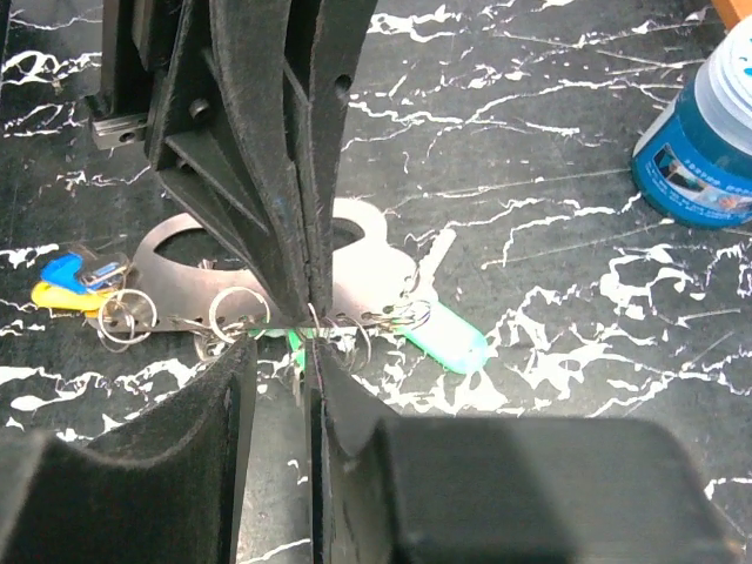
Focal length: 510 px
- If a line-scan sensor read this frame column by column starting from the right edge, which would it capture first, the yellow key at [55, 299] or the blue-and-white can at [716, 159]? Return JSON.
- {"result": "the blue-and-white can"}
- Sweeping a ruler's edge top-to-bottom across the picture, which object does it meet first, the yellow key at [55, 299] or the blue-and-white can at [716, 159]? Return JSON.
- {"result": "the blue-and-white can"}
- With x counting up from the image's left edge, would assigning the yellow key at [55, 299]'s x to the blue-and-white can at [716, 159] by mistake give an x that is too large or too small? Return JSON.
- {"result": "too small"}
